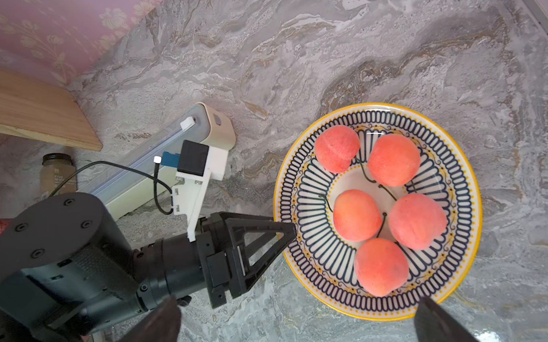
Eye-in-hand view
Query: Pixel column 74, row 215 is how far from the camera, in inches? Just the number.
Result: 7.4
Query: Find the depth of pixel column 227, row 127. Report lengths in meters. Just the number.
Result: 0.364
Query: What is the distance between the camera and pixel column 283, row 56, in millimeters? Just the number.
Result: 363
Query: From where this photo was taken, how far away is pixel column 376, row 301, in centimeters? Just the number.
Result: 24.3
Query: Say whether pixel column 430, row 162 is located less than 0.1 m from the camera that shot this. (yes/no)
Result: no
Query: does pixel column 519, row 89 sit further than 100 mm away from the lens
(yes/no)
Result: yes
